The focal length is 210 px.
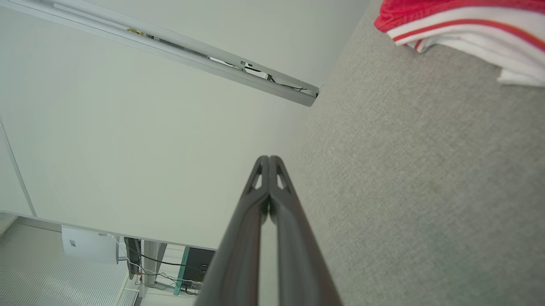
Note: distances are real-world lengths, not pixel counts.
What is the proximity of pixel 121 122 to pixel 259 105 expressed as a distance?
0.484 meters

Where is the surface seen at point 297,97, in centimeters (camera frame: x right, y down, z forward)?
(8.8, -17.3, 69.3)

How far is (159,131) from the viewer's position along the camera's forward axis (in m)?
0.745

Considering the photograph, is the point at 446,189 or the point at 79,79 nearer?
the point at 446,189

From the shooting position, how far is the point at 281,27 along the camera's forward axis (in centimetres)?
57.2

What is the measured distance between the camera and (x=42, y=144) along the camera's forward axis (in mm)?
758

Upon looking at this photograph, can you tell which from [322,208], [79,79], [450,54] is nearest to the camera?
[450,54]

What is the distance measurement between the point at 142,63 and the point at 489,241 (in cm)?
78.0

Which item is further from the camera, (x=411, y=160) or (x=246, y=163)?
(x=246, y=163)

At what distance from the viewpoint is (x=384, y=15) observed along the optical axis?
0.171 m

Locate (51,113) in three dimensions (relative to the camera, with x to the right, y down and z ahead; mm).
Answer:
(-755, -127, 690)

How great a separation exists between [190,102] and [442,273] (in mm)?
718

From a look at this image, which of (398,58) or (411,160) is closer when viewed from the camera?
(411,160)

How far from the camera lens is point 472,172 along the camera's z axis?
115 mm

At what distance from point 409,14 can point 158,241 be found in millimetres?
1287

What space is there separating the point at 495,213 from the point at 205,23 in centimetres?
66.8

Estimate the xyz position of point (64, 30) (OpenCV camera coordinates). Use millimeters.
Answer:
(-583, -338, 559)

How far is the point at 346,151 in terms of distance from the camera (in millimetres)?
231

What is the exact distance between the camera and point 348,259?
0.186 metres

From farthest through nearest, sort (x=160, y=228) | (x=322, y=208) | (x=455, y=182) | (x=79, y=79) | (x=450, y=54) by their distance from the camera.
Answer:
(x=160, y=228) > (x=79, y=79) > (x=322, y=208) > (x=450, y=54) > (x=455, y=182)

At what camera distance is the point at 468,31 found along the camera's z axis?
127mm

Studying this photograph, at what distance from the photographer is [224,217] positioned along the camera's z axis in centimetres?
101.1

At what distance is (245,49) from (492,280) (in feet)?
2.130
